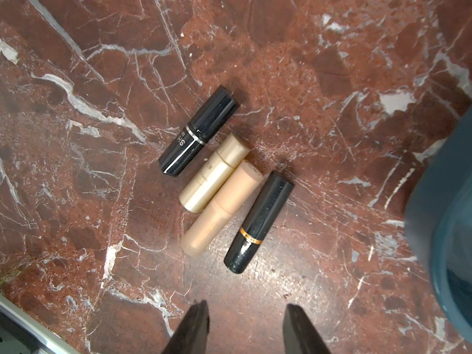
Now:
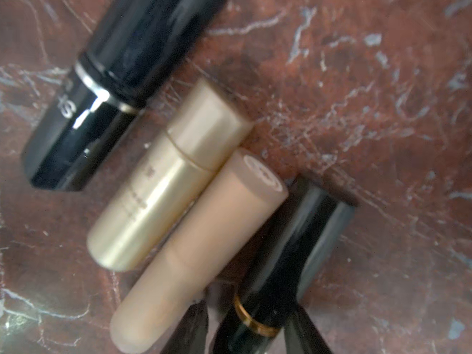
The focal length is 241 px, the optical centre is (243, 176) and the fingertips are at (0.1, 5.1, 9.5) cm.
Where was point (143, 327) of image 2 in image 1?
[199, 240]
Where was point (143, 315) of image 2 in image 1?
[200, 234]
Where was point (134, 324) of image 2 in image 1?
[195, 239]
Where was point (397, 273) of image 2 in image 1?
[320, 222]
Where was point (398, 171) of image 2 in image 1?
[313, 171]
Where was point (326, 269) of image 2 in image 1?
[286, 220]
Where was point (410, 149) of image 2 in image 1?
[317, 161]
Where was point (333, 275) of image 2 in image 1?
[290, 223]
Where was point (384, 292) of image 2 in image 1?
[315, 233]
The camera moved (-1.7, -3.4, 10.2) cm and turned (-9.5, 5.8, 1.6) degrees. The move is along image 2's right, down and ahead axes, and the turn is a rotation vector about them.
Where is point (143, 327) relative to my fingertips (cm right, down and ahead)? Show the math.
Match in image 1: (199, 240)
Lens distortion: small
With the camera's turn undone = (199, 240) rotated by (9.5, -5.8, -1.6) degrees = (176, 201)
Parallax in y = 201 − 327 = -126 px
Pixels from centre = 201 − 176 = 25 px
Depth = (focal length × move down − pixels from centre × move ahead) / parallax = (241 × (-3.4) − 25 × 10.2) / (-126) = (-819.4 − 255) / (-126) = -1074.4 / (-126) = 8.5 cm
Right of the camera ≈ -3.5 cm
Down from the camera ≈ 5.0 cm
From the fingertips = (right, down, depth) − fingertips = (-3.5, 5.0, 8.5) − (0.1, 5.1, 9.5) = (-3.6, -0.1, -1.0) cm
Between the fingers? maybe
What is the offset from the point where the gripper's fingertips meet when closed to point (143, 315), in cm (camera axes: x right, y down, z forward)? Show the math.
Match in image 1: (200, 234)
Lens distortion: small
With the camera's turn undone = (200, 234) rotated by (9.5, -5.8, -1.6) degrees = (177, 195)
Parallax in y = 195 − 315 = -120 px
Pixels from centre = 195 − 176 = 19 px
Depth = (focal length × move down − pixels from centre × move ahead) / parallax = (241 × (-3.4) − 19 × 10.2) / (-120) = (-819.4 − 193.8) / (-120) = -1013.2 / (-120) = 8.4 cm
Right of the camera ≈ -3.5 cm
Down from the camera ≈ 4.5 cm
From the fingertips = (right, down, depth) − fingertips = (-3.5, 4.5, 8.4) − (0.1, 5.1, 9.5) = (-3.6, -0.6, -1.1) cm
Between the fingers? maybe
